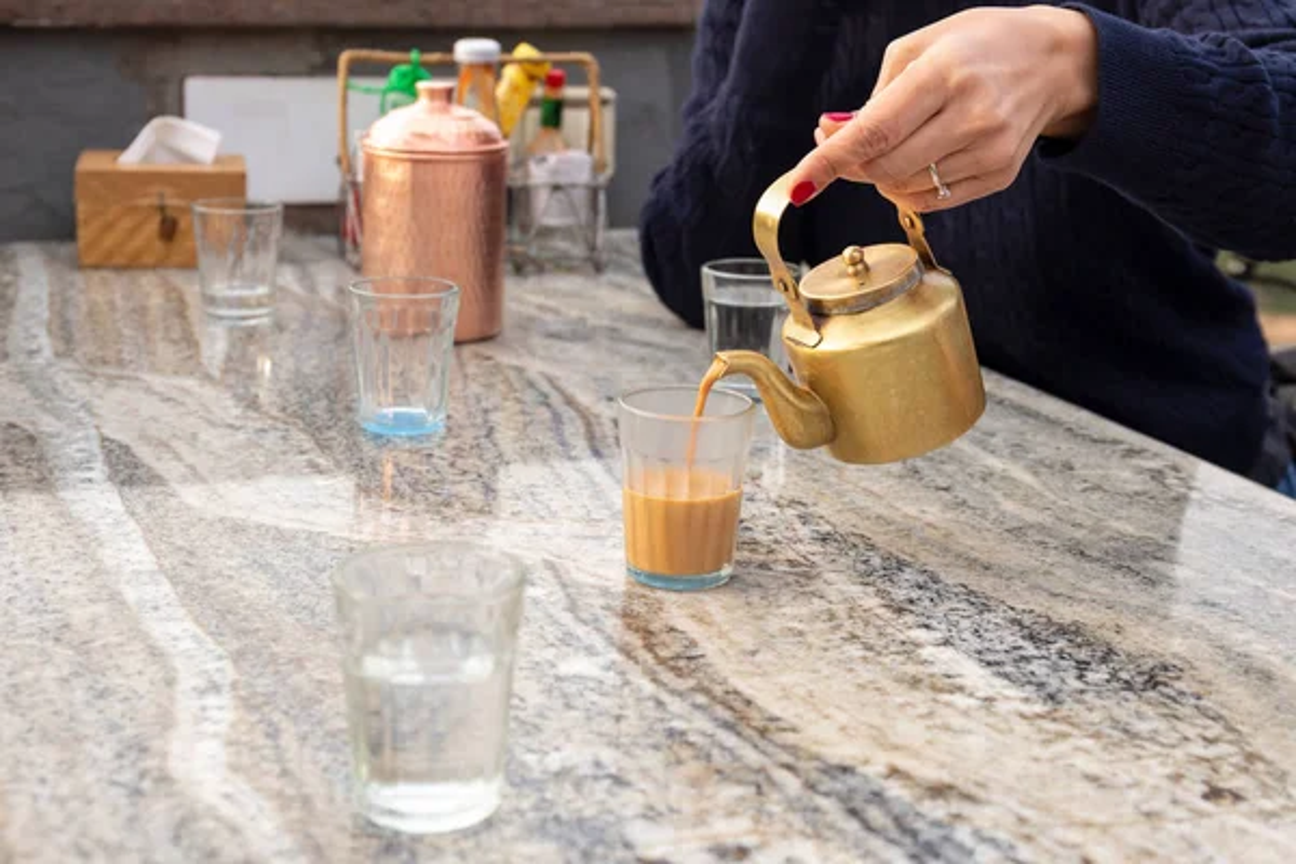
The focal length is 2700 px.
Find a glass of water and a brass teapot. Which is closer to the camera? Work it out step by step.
Glass of water: pixel (428, 679), depth ≈ 104.7 cm
Brass teapot: pixel (867, 348), depth ≈ 128.2 cm
Comparison: 104.7 < 128.2
Answer: glass of water
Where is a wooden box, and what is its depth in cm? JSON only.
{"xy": [145, 208], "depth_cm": 195.2}
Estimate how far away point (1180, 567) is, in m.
1.320
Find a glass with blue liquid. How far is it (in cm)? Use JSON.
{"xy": [402, 353], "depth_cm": 151.1}
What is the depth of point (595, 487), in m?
1.411
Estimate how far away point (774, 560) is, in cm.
130.6
